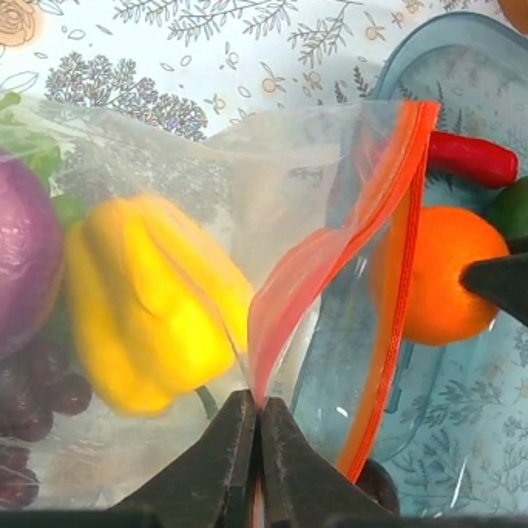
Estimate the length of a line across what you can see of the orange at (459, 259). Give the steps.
True size ~ 6.8 cm
Edge pixels: (448, 341), (466, 210)
Apparent size = sqrt((466 - 448)**2 + (341 - 210)**2) = 132 px
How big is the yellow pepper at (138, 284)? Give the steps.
True size ~ 8.4 cm
Edge pixels: (93, 212), (202, 385)
Apparent size = sqrt((202 - 93)**2 + (385 - 212)**2) = 204 px
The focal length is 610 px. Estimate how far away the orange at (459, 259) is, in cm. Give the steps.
Distance from the camera = focal length * true size / apparent size = 610 * 6.8 / 132 = 31.4 cm
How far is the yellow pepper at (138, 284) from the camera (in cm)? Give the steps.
Distance from the camera = focal length * true size / apparent size = 610 * 8.4 / 204 = 25.1 cm
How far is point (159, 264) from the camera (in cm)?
23.7
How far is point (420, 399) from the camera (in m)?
0.445
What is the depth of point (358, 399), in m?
0.266
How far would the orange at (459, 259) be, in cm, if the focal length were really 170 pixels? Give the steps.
Distance from the camera = focal length * true size / apparent size = 170 * 6.8 / 132 = 8.8 cm
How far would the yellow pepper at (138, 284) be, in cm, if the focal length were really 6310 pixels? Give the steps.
Distance from the camera = focal length * true size / apparent size = 6310 * 8.4 / 204 = 259.8 cm
